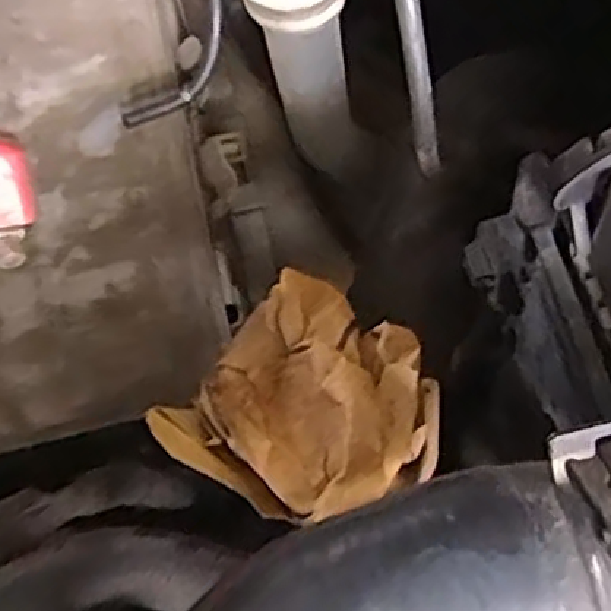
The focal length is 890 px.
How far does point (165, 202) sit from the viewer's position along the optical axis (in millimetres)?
480

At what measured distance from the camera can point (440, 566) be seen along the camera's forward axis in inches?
6.88

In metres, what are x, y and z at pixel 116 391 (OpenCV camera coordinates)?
(-0.087, 0.040, 0.434)

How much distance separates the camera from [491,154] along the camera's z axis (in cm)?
39.3

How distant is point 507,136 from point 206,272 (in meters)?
0.17

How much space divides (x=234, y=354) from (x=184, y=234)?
0.17 m

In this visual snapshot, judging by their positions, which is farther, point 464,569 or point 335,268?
point 335,268

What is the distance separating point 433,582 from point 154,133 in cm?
37.1

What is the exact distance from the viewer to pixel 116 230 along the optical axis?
1.562 ft

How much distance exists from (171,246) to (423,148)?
19.0 cm

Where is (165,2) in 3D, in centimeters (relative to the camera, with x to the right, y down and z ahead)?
(-8.1, -18.0, 53.7)

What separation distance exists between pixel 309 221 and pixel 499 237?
251 millimetres

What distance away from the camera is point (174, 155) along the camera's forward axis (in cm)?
49.2

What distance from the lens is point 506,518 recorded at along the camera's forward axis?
17.8 cm

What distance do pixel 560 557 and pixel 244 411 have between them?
153 millimetres

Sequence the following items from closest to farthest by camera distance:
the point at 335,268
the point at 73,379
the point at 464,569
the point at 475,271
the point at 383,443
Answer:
the point at 464,569
the point at 383,443
the point at 475,271
the point at 73,379
the point at 335,268

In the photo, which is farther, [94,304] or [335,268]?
[335,268]

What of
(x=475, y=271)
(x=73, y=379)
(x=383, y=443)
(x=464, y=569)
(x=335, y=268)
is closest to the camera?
(x=464, y=569)

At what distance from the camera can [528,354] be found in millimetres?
303

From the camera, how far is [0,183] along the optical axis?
0.32m

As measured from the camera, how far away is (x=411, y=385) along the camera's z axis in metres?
0.29

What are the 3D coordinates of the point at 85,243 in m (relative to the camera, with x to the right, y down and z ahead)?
(-0.111, -0.032, 0.473)
